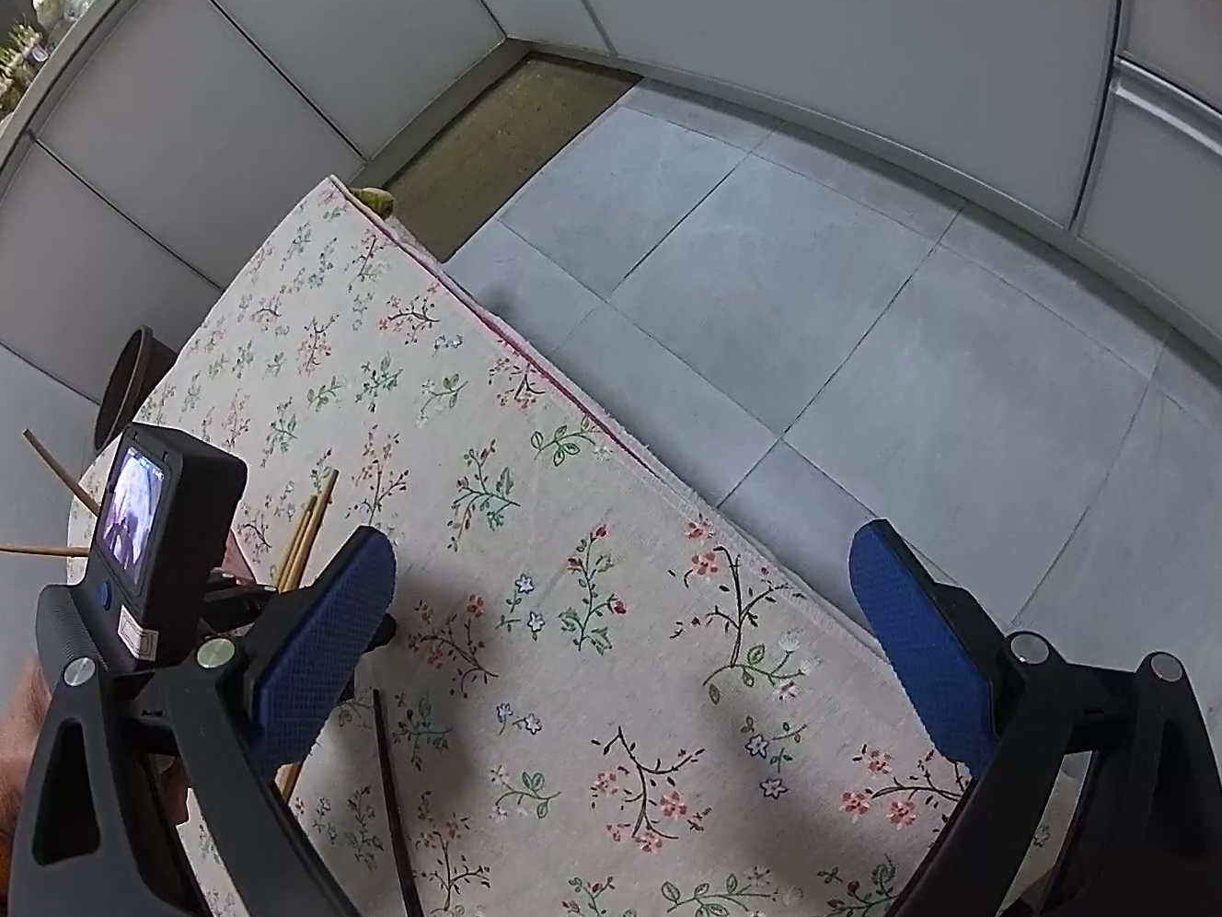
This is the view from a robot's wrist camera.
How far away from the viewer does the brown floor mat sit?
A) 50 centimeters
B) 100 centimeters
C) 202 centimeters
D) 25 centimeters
B
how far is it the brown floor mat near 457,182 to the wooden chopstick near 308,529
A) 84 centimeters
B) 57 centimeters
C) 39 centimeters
A
